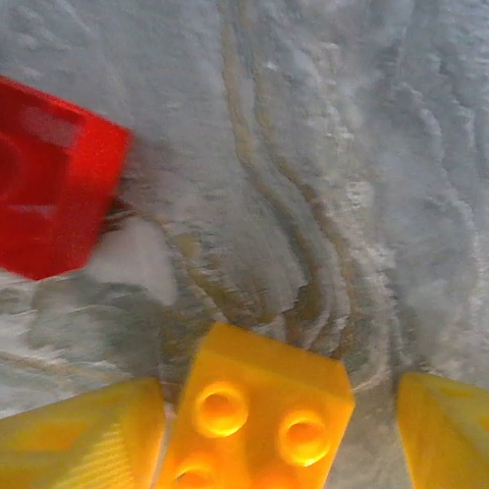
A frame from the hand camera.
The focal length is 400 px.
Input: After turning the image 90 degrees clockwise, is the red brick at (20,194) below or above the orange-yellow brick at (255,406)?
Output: Above
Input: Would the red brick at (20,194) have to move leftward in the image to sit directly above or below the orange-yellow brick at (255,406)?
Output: No
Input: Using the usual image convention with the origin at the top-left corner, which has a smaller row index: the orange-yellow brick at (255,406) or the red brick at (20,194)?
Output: The red brick
